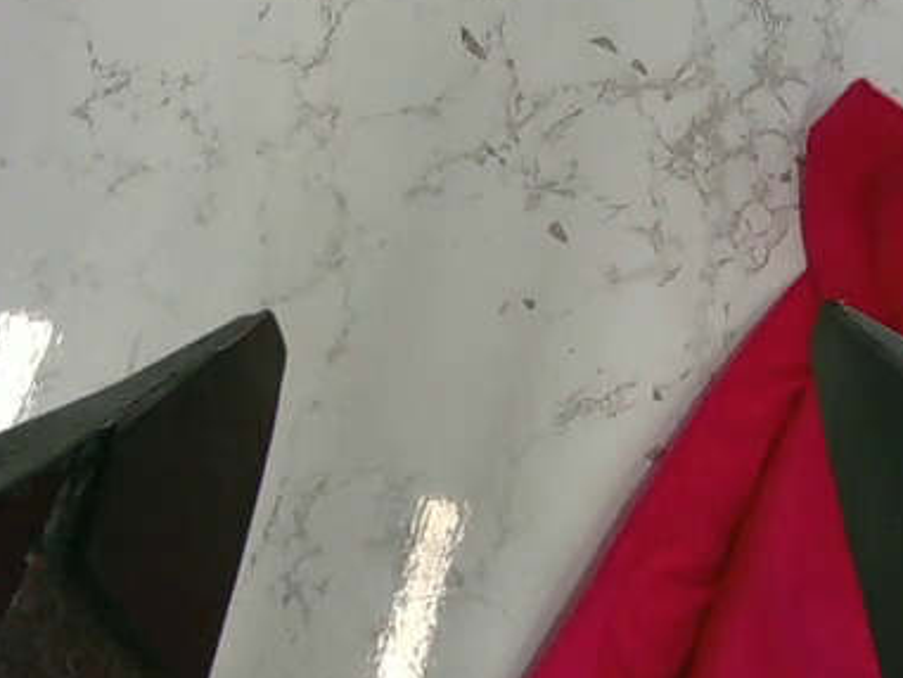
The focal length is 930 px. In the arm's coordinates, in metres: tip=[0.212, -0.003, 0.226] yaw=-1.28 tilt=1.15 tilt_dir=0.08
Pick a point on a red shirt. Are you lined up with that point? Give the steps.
Red shirt: pixel (802, 567)
Where the gripper would land if it went straight down: (311, 384)
Gap right in the image ~ 0.204 m
Gap up in the image ~ -0.076 m
Image right, in the arm's axes = (cos(yaw), sin(yaw)) = (cos(-1.28), sin(-1.28)) = (0.287, -0.958)
Image up, in the arm's axes = (-sin(yaw), cos(yaw)) = (0.958, 0.287)
Move = gap right * image right + gap up * image up = 0.204 * (0.287, -0.958) + (-0.076) * (0.958, 0.287) = (-0.014, -0.217) m
New position = tip + move = (0.212, -0.003) + (-0.014, -0.217) = (0.198, -0.220) m
Length of the move = sqrt((-0.014)**2 + (-0.217)**2) = 0.217 m
Lined up (within 0.02 m)? 0.217 >= 0.02, so no
